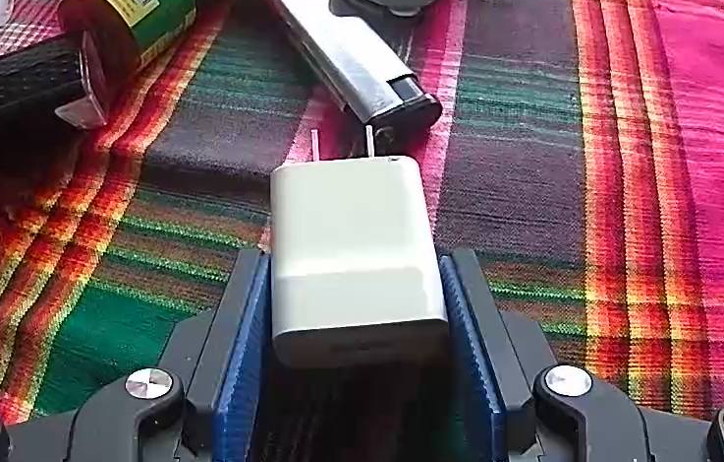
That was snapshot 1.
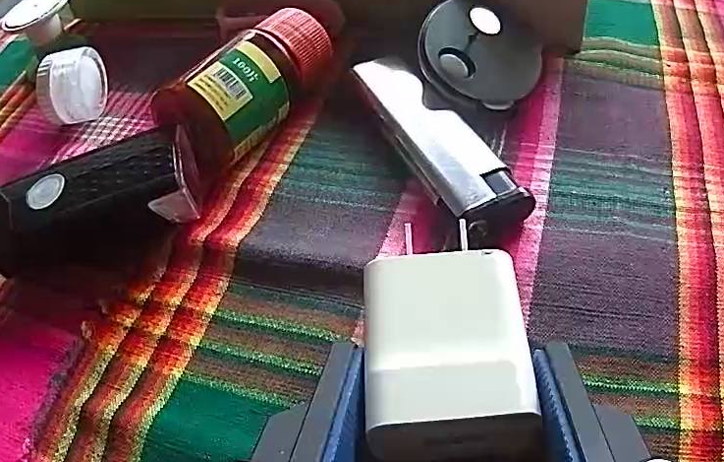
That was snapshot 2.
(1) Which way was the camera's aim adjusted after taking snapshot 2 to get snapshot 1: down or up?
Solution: down
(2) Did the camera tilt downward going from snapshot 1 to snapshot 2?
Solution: no
